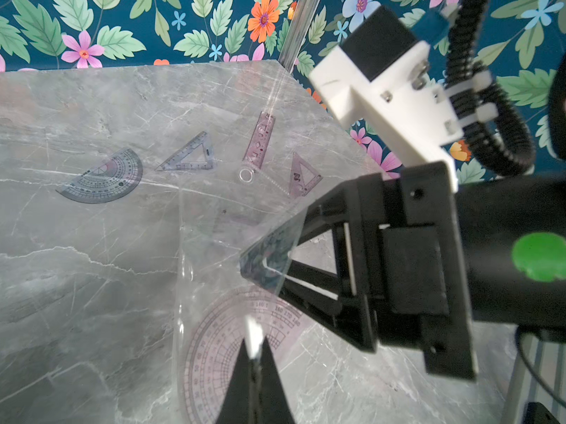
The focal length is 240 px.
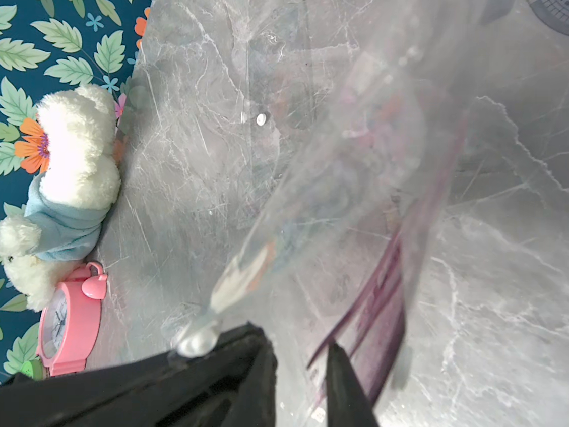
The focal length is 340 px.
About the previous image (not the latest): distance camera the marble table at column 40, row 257 20.5 centimetres.
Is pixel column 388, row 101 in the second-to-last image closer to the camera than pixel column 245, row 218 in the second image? Yes.
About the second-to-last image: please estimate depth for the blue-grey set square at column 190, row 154 34.4 centimetres.
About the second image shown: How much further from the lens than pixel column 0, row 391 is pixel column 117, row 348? 36.8 centimetres.
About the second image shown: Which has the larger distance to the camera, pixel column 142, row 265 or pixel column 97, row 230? Pixel column 97, row 230.
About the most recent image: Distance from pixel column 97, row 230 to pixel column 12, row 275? 12.1 centimetres.
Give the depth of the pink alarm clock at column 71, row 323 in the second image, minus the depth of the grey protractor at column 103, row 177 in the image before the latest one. 21.1 centimetres.
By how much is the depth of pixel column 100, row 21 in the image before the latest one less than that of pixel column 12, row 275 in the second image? 15.8 centimetres.
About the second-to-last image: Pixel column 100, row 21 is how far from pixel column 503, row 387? 76.6 centimetres.
